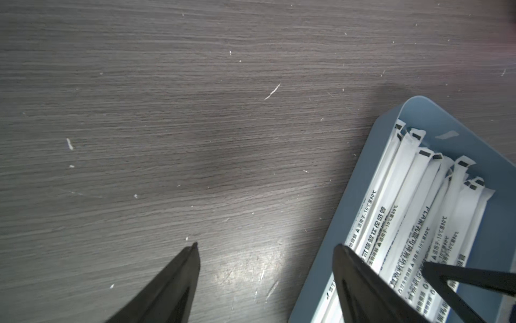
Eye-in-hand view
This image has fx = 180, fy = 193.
Along the approach vector, what's the offset from the TCP to the blue-grey storage box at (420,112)? Answer in cm. A rough figure will do. Tell me briefly. -> 13 cm in the pointing direction.
Find the left/right offset of the blue-grey storage box relative to the tips of the gripper. Answer in cm. A rough figure will do. Tell me briefly. -> That's 17 cm to the right.
